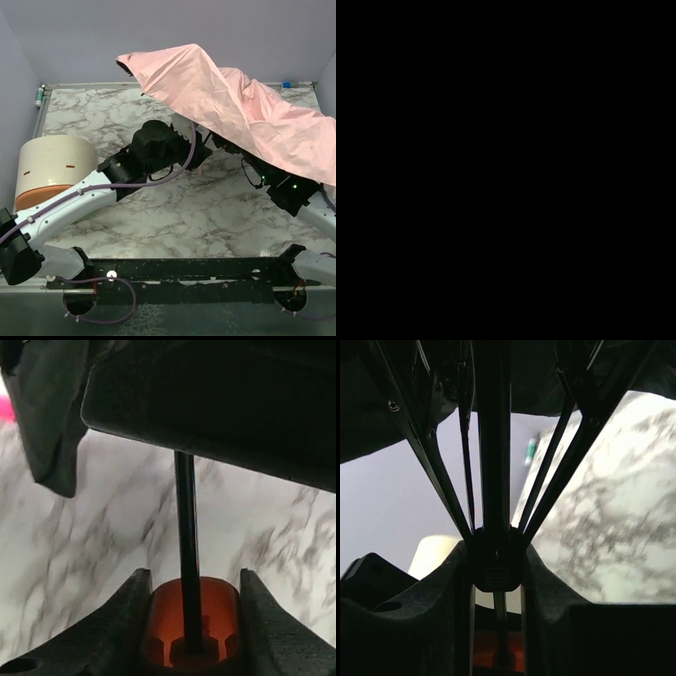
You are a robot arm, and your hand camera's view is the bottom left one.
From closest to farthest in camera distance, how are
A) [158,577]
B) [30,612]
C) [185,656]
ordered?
[185,656]
[30,612]
[158,577]

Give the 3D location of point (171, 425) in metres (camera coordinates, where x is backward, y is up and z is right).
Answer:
(-0.096, 0.017, 0.001)

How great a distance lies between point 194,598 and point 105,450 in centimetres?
41.6

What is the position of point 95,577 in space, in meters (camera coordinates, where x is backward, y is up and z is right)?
(-0.443, -0.067, -0.068)

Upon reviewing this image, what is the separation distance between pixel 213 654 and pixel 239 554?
373mm

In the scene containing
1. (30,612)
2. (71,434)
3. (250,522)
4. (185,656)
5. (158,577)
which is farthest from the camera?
(250,522)

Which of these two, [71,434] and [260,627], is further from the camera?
[71,434]

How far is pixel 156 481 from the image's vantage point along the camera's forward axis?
50.1 centimetres

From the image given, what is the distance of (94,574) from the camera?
44.4cm

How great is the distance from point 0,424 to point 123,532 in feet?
0.596

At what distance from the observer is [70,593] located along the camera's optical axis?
0.432 metres

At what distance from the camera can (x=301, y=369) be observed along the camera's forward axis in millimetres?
91

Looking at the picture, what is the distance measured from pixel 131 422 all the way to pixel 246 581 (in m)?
0.058

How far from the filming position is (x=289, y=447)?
93 mm

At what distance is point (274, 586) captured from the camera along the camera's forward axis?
461 mm

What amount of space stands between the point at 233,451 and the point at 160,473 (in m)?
0.413

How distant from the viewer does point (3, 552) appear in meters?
0.443

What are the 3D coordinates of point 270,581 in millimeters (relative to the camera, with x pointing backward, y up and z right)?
(-462, -77, 108)

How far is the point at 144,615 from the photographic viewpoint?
11.3 centimetres

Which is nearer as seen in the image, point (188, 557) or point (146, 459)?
point (188, 557)

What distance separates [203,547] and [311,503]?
0.145m

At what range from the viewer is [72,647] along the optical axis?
8.5cm

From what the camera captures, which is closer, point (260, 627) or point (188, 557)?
point (260, 627)
